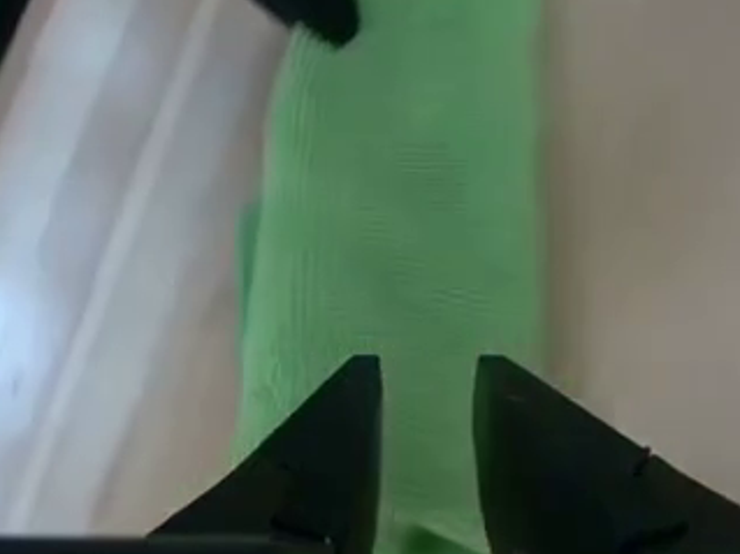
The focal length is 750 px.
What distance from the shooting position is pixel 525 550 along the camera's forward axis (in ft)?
0.27

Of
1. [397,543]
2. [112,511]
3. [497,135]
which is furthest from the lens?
[112,511]

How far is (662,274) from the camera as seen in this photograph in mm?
172

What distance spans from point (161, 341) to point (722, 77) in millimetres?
183

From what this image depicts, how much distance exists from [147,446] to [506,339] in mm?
124

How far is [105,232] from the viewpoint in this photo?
0.29 metres

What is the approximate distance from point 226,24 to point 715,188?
20.0 cm

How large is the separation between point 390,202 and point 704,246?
0.239 feet

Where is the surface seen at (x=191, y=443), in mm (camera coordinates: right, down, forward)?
(-54, 50, 227)

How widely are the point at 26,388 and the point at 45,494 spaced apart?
45mm

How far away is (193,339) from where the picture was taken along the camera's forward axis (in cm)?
24.2

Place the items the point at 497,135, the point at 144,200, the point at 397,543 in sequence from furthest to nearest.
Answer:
the point at 144,200 > the point at 497,135 > the point at 397,543

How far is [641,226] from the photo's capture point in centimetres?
17.8

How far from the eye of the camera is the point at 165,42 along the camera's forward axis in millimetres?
312

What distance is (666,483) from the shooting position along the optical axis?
0.07 meters

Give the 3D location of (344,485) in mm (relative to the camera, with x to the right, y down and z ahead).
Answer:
(-2, 19, 68)

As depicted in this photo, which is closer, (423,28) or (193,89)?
(423,28)

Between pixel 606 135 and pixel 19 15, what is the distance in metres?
0.34

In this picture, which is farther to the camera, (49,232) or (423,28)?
(49,232)

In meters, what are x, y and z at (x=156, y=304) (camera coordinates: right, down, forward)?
(-0.073, 0.010, 0.256)

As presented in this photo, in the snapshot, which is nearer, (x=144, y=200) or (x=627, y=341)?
(x=627, y=341)

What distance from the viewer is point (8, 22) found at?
0.39 meters

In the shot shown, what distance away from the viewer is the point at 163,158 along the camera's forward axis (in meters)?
0.28
